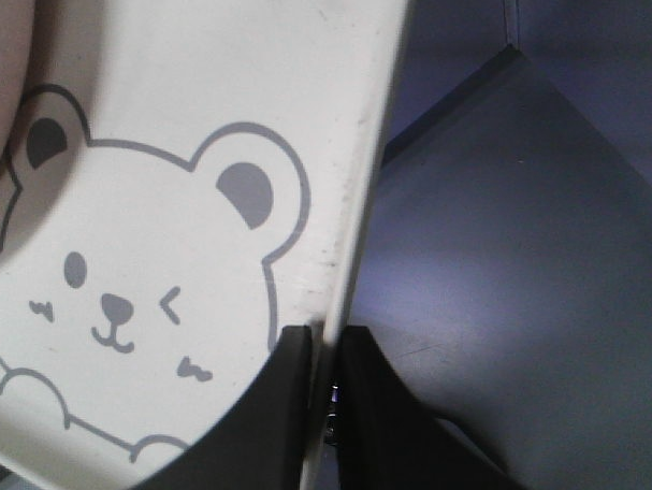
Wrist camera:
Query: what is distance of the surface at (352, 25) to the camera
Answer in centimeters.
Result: 11.7
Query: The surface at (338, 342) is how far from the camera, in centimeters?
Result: 10.7
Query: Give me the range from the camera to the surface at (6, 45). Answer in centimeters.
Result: 13.5
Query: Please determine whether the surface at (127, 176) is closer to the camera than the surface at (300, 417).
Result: No
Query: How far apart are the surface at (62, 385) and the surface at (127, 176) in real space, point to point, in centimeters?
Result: 6.6
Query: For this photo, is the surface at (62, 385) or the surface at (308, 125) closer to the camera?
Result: surface at (308, 125)
